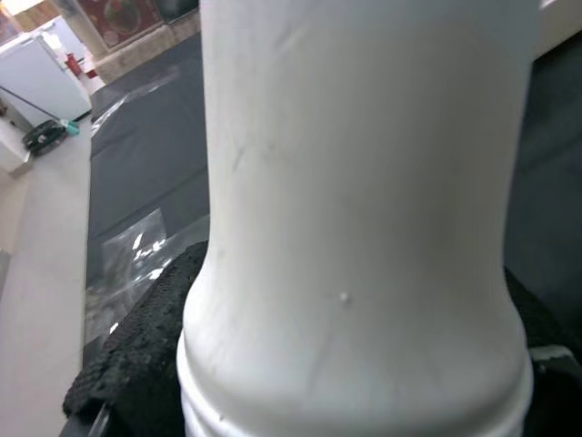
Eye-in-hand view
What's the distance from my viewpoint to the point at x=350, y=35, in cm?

5.3

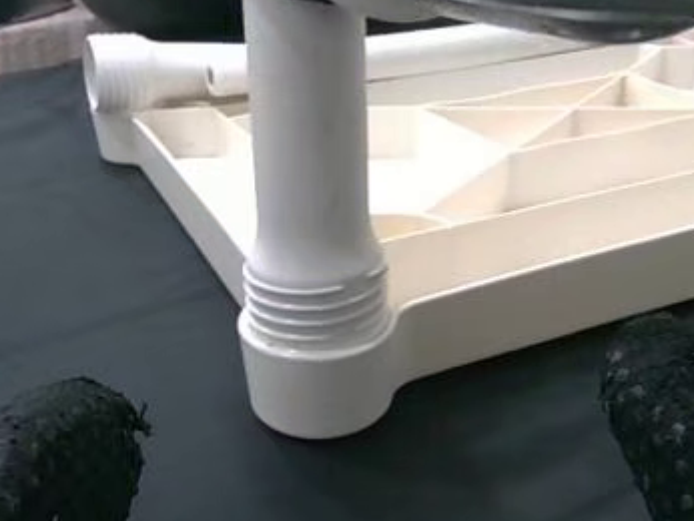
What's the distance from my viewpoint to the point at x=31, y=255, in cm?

41.5

